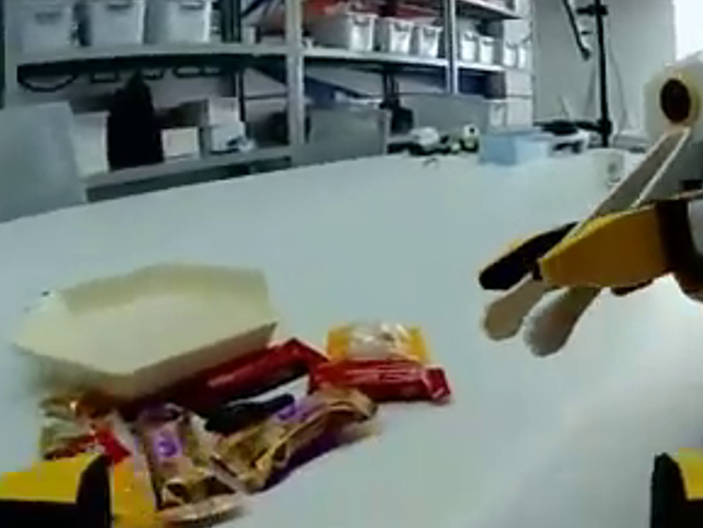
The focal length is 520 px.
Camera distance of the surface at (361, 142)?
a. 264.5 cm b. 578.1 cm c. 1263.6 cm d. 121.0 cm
a.
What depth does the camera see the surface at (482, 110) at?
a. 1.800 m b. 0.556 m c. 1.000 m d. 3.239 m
d.
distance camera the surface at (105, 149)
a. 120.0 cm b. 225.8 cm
b.
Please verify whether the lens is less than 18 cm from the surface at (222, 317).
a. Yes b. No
b.
